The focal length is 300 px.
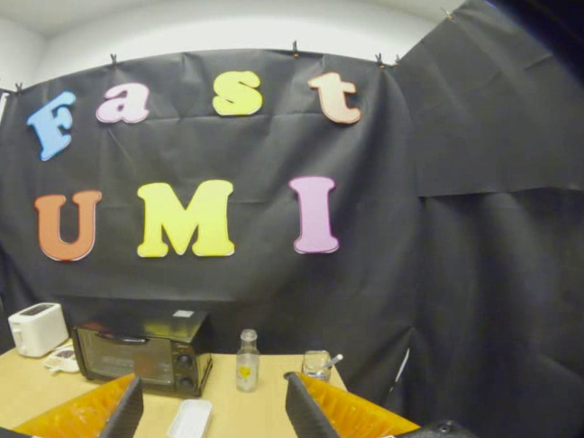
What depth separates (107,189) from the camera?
92.7 cm

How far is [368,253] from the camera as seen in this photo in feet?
3.48

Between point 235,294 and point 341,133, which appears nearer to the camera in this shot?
point 235,294

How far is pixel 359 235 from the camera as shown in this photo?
1064mm

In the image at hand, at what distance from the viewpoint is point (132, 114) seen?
3.169ft

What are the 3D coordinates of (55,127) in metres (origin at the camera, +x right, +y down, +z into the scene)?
(-0.932, -0.512, 0.874)

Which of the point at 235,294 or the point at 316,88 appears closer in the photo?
the point at 235,294

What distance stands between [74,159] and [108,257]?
0.49 m

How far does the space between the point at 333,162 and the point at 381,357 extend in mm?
878

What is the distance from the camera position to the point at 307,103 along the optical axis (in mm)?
1101

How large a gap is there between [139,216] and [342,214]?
0.74 meters

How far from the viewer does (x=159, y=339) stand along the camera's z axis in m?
0.55

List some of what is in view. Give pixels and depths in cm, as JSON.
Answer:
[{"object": "white empty tray", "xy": [189, 424], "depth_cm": 42.5}]

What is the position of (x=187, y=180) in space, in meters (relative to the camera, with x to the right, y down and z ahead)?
(-0.365, -0.166, 0.994)

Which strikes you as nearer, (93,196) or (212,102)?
(93,196)

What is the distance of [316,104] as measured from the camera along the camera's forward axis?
1107 mm

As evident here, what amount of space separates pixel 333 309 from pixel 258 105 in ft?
3.01

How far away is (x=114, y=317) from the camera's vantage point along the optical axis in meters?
0.64
